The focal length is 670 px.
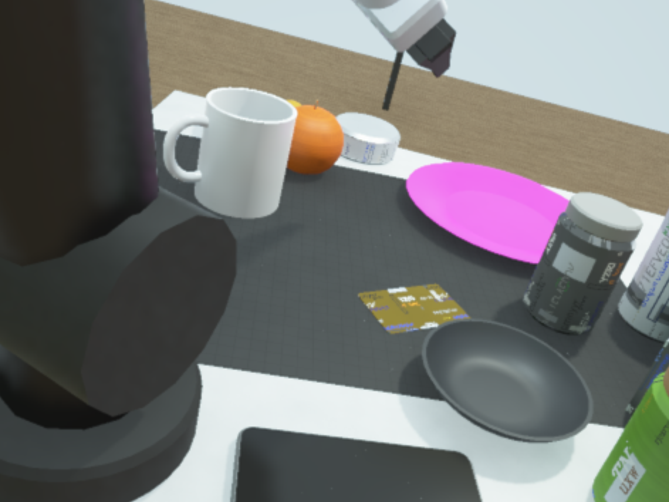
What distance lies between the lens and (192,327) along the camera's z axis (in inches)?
13.42

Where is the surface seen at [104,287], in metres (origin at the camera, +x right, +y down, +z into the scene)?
(-0.092, 0.015, 0.270)

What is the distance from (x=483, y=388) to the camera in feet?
1.60

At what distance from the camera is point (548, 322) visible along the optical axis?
576mm

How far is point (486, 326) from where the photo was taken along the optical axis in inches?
20.70

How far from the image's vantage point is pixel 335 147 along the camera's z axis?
0.71 metres

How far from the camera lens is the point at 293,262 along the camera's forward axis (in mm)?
585

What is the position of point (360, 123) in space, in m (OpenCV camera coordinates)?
(0.032, -0.157, 0.826)

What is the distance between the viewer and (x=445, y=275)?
2.048 ft

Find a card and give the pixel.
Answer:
(412, 307)

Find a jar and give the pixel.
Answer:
(581, 263)

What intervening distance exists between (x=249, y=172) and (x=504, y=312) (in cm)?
26.0

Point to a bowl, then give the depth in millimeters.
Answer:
(506,381), 501 millimeters

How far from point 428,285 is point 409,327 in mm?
73

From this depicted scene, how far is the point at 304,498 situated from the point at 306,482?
0.01 meters

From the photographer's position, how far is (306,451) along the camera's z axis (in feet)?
1.30
